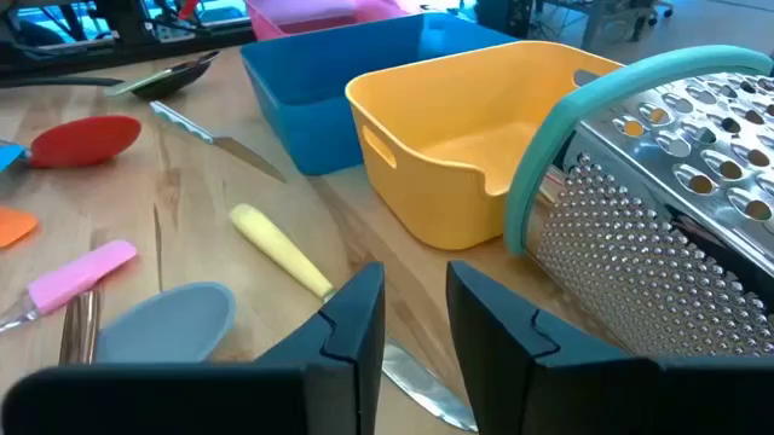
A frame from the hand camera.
**Question:** Left or right: which way must the jaws travel to line up with the orange tray at (x=484, y=139)?
**Answer:** Right.

**Question:** Give the horizontal offset in the image from the fingertips to the yellow-handled knife at (x=281, y=247).
**Answer:** Left 3.1 inches.

**Question:** Gripper needs to go left or right to reach the grater at (x=659, y=206)?
**Answer:** Right.

**Question:** Find the depth of the orange tray at (x=484, y=139).
**Answer:** 14.3 inches.

